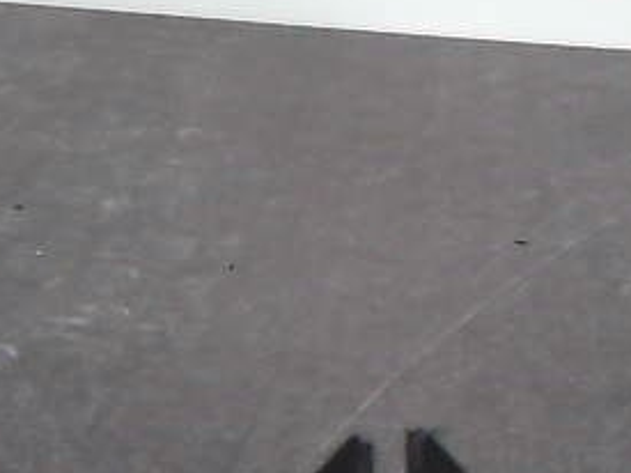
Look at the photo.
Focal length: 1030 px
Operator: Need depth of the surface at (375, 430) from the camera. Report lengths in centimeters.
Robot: 35.1
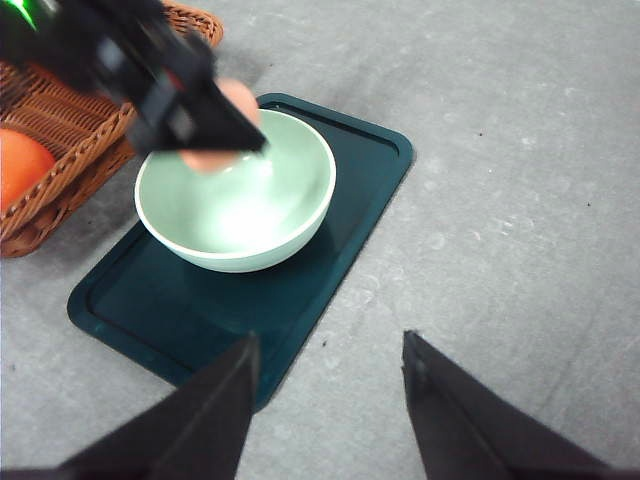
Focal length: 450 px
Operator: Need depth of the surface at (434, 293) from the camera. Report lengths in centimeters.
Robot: 32.3
